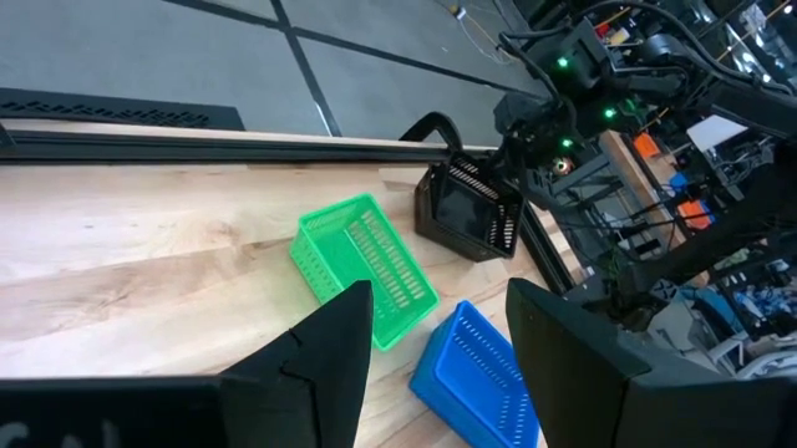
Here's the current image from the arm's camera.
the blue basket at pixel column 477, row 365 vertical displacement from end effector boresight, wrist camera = down: 283 mm
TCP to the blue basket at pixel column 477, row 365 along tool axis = 326 mm
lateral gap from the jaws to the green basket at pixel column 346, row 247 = left: 78 mm
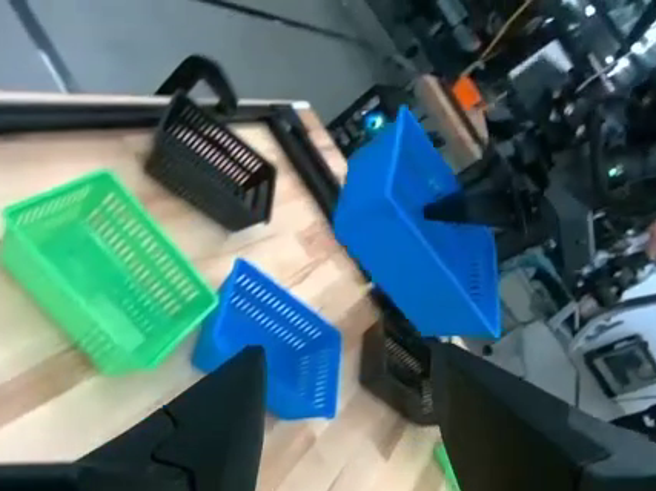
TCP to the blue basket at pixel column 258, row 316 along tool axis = 400 mm
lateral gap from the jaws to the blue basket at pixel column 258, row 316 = left: 59 mm
